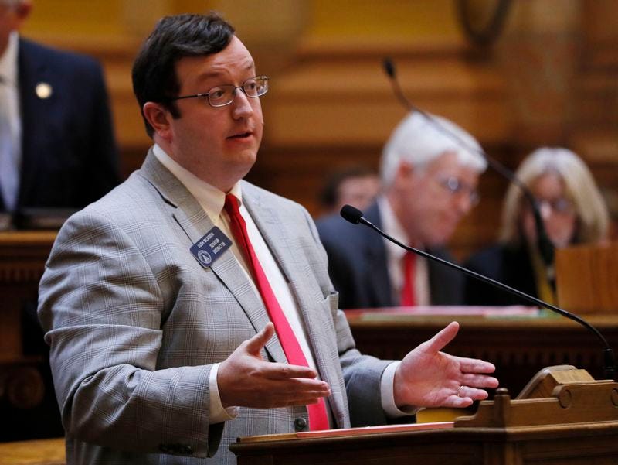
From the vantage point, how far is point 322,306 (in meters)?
5.20

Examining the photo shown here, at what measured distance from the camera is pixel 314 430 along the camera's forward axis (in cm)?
474

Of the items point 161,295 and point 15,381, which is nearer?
point 161,295

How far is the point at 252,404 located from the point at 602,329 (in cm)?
300

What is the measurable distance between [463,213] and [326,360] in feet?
15.8

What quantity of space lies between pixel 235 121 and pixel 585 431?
1.21m

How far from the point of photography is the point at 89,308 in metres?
4.49

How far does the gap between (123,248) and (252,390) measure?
62cm

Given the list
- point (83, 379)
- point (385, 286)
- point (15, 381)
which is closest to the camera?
point (83, 379)

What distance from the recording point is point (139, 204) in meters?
4.85

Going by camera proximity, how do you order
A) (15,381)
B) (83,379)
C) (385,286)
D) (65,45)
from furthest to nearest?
(65,45)
(385,286)
(15,381)
(83,379)

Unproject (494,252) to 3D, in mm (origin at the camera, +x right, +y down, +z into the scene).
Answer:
(801, 87, 10000)

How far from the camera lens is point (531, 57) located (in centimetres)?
1375

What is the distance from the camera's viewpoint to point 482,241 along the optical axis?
47.2 feet

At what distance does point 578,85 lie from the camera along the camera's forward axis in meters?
13.3

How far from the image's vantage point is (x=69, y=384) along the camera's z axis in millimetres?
4434

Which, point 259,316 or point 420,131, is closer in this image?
point 259,316

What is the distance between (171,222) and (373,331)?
2.39 meters

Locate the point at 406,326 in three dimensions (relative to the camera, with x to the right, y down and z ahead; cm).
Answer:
(30, 29, 716)

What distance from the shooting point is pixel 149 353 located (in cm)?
445

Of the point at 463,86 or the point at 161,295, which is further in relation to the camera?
the point at 463,86

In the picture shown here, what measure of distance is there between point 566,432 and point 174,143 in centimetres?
133

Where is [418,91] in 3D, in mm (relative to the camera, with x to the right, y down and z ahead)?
(672, -864, 14250)
